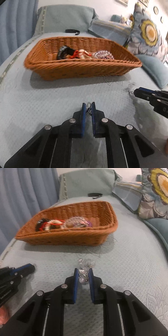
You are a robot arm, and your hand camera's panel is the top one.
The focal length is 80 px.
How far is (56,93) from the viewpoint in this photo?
150 mm

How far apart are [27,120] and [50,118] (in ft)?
0.152

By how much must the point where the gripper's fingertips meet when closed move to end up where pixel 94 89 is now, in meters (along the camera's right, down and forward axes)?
(0.014, -0.024, 0.038)

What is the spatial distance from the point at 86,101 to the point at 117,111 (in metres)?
0.063

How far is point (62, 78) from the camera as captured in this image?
0.576ft

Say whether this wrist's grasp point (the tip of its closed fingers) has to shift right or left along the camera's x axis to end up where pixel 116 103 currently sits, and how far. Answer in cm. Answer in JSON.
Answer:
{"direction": "right", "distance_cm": 5.7}

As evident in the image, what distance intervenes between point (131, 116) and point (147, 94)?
0.181 ft

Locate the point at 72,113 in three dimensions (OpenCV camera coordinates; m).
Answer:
(-0.019, 0.049, 0.125)

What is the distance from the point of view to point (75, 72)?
16.2 cm

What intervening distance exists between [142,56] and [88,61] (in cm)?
41.8

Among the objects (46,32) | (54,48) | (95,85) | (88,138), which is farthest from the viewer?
(46,32)

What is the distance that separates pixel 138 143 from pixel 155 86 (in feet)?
1.122

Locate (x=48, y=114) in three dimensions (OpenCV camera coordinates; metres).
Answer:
(-0.060, 0.051, 0.117)

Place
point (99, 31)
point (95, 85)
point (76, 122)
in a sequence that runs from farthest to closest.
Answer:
1. point (99, 31)
2. point (95, 85)
3. point (76, 122)

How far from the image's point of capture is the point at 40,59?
176 mm

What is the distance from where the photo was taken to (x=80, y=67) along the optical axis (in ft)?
0.465

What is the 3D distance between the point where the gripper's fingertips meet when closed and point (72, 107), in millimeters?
30

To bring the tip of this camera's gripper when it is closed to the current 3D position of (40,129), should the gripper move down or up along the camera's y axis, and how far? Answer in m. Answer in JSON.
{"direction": "down", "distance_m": 0.033}

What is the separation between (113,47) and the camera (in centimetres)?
27.8

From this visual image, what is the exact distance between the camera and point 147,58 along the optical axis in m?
0.328

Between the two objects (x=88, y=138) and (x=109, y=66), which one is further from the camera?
(x=109, y=66)

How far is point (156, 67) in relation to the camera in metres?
0.282

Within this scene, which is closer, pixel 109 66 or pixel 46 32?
pixel 109 66

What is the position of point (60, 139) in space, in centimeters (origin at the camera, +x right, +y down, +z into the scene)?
(-2.1, 4.6, 5.3)

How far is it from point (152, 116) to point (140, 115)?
4.5 centimetres

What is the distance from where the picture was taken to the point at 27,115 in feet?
0.351

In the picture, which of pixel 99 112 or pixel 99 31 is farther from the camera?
pixel 99 31
